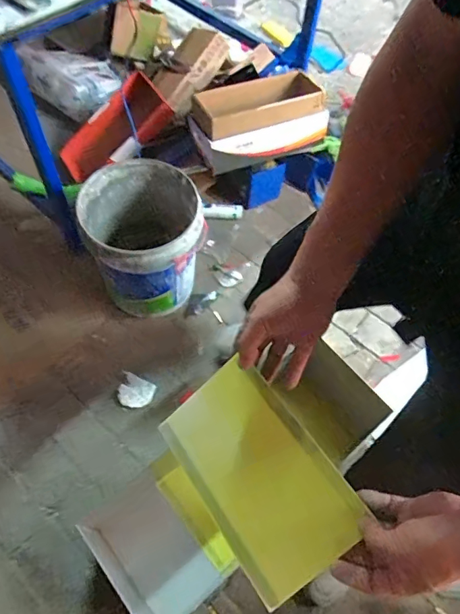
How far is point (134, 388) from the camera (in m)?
1.266
